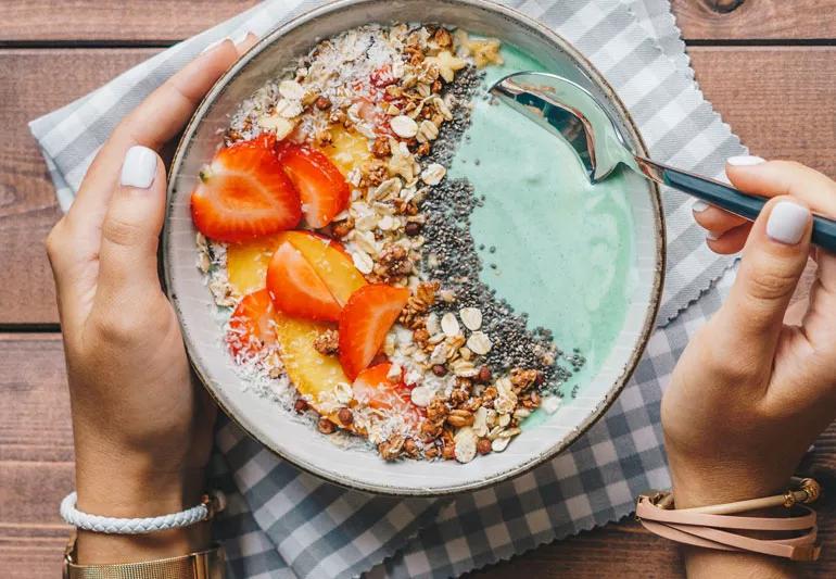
From the gold watch at 150,567, how far is the yellow fruit slice at 307,357 (cm)? Around 9.6 cm.
Give me the depth of the white beaded bracelet at 141,524. Answer in cm. Around 43.9 cm.
what is distance of the strawberry slice at 244,193 to the camera
Answer in cm. Around 41.6 cm.
Is it more than 85 cm from the camera to the gold watch? (Y/N) N.
